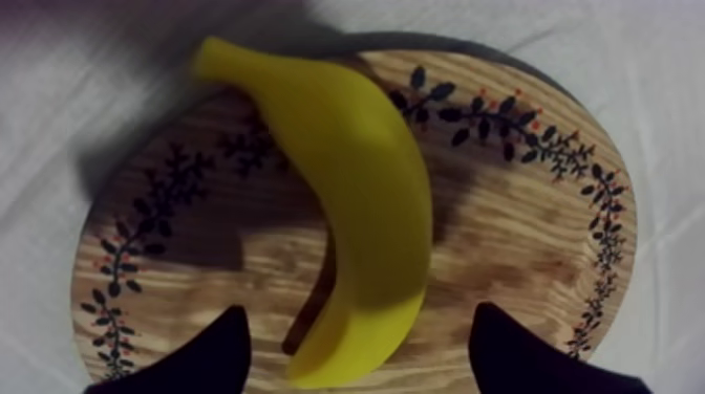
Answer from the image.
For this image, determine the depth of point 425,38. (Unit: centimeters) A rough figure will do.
Around 13 cm.
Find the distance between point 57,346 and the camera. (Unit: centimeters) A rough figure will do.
Approximately 17 cm.
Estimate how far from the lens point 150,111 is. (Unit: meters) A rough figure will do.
Approximately 0.13 m.
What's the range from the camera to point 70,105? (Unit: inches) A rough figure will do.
About 5 in from the camera.
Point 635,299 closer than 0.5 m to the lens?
Yes
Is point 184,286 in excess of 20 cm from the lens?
No
